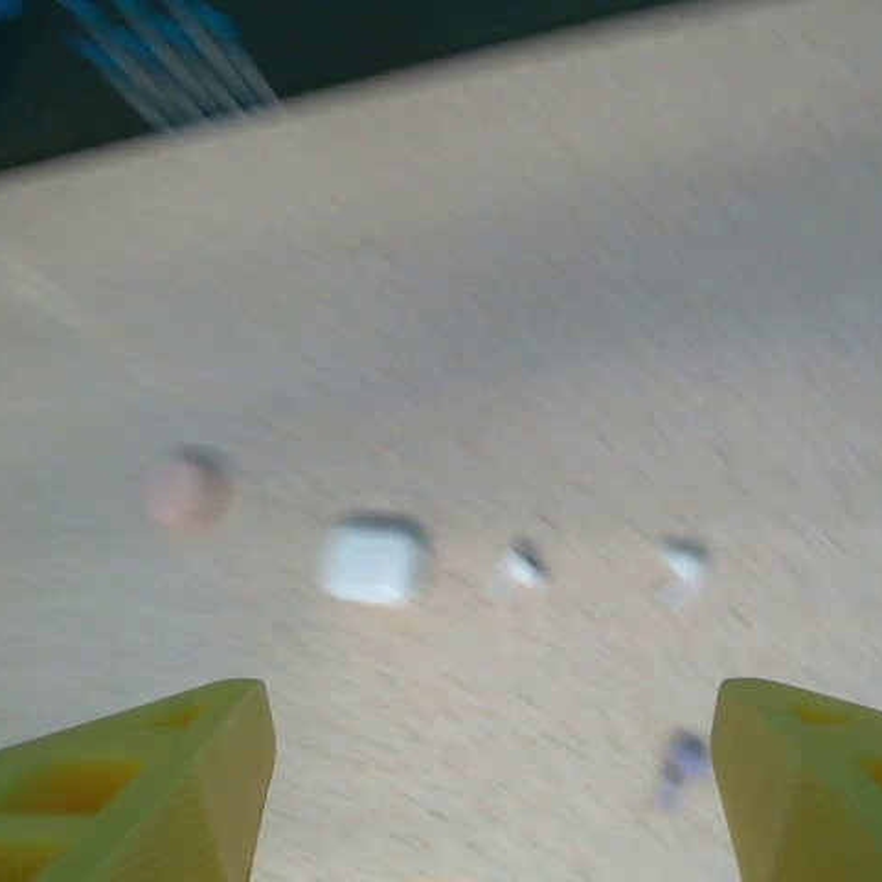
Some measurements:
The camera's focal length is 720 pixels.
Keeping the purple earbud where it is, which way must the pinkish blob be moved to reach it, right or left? Right
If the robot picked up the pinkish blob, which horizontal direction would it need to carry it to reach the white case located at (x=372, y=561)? Right
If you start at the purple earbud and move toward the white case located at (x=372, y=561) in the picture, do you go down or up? Up
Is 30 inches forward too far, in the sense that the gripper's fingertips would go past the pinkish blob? Yes
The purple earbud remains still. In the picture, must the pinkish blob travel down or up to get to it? Down
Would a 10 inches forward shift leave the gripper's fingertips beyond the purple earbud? Yes
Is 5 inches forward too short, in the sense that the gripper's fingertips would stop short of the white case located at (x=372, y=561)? Yes
